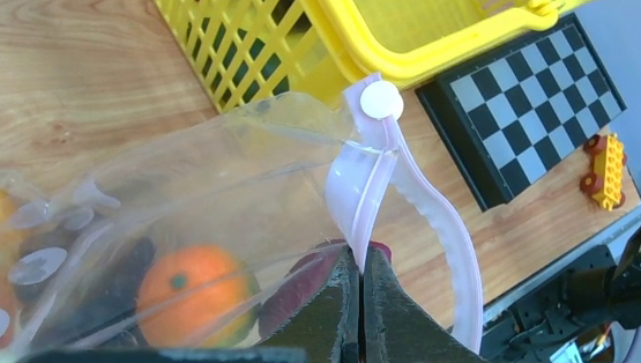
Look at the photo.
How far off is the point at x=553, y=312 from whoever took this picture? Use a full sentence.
The point at x=553, y=312 sits 54.1 centimeters from the camera.
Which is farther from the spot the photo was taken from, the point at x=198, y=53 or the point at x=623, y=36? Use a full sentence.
Ranking the point at x=198, y=53 and the point at x=623, y=36 by depth, the farther comes out as the point at x=623, y=36.
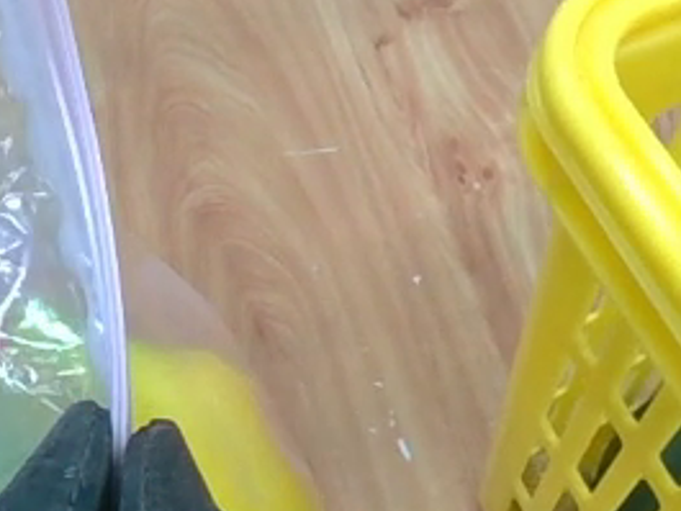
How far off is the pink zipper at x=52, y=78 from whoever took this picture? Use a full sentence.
The pink zipper at x=52, y=78 sits 14.8 centimeters from the camera.
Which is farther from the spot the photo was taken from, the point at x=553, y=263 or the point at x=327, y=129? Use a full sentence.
Ranking the point at x=553, y=263 and the point at x=327, y=129 by depth, the farther comes out as the point at x=327, y=129.
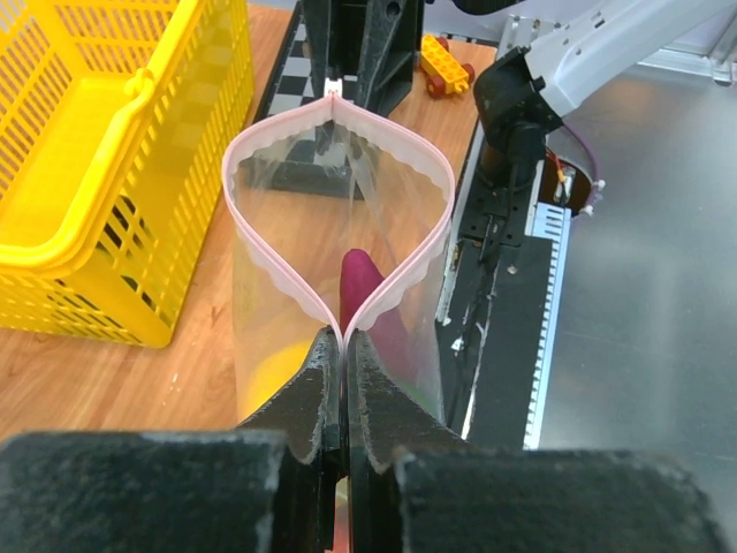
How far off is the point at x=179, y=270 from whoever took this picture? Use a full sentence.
The point at x=179, y=270 sits 48.4 centimeters from the camera.
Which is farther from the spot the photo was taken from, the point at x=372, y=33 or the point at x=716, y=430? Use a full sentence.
Ranking the point at x=372, y=33 and the point at x=716, y=430 by depth, the farther comes out as the point at x=716, y=430.
